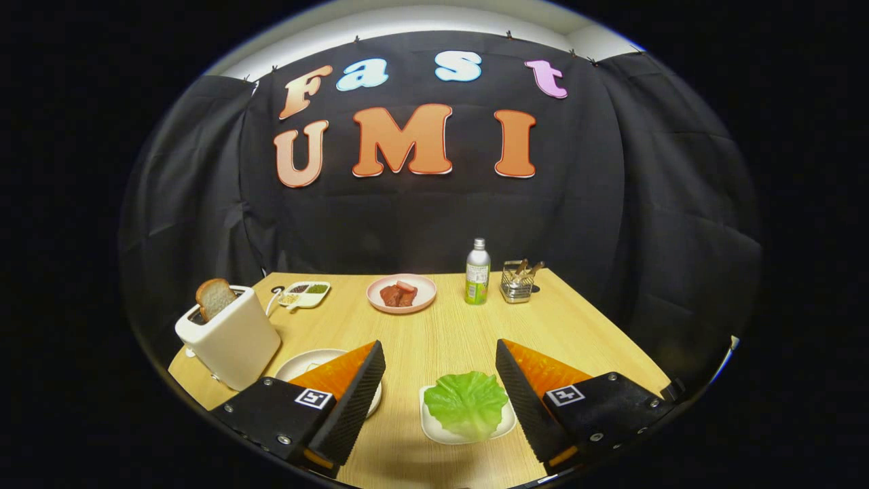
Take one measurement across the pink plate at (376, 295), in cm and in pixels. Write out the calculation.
Physical size: about 20.7 cm
Edge pixels: (366, 293), (436, 293)
Size in pixels = 436 - 366 = 70 px
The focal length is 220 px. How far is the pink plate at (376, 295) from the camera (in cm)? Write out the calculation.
Depth = focal length * physical size / size in pixels = 220 * 20.7 / 70 = 65.1 cm
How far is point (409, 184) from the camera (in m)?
0.780
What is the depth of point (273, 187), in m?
0.809
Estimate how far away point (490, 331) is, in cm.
47.7
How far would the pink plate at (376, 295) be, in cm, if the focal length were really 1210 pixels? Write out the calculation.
Depth = focal length * physical size / size in pixels = 1210 * 20.7 / 70 = 357.8 cm
